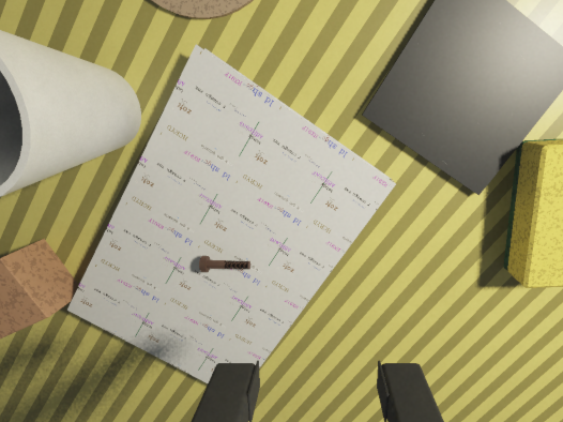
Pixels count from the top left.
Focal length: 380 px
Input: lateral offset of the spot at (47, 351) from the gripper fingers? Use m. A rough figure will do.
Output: Left: 0.22 m.
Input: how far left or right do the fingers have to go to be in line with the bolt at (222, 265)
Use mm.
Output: Left: 65 mm.
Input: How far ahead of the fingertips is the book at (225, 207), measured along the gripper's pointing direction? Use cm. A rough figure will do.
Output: 14 cm.
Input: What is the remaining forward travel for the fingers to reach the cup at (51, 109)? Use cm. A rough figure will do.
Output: 6 cm.
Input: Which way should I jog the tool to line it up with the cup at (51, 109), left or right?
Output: Left.
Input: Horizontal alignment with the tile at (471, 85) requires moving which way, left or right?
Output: Right.
